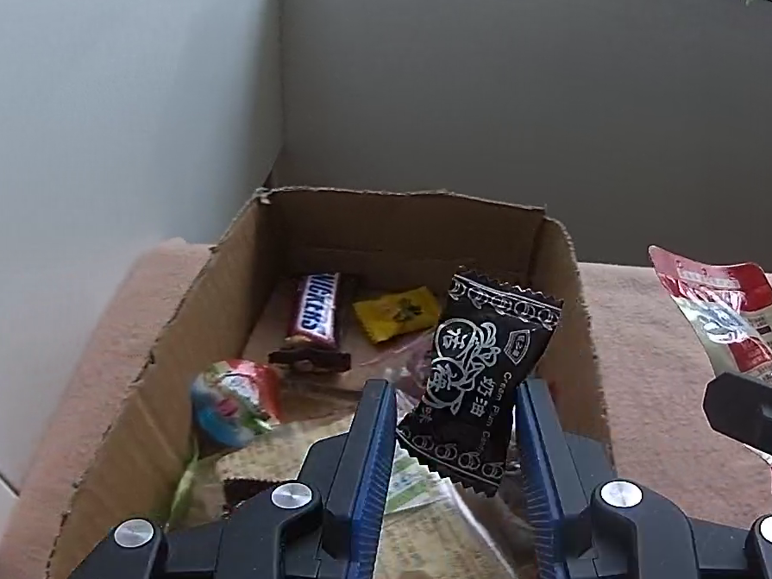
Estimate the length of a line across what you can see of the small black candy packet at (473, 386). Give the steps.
True span: about 4.5 cm
Opposite edges: (441, 475), (511, 285)
Apparent span = sqrt((511 - 441)^2 + (475 - 285)^2) = 202 px
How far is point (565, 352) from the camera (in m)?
0.225
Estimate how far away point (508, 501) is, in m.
0.179
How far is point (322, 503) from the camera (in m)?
0.074
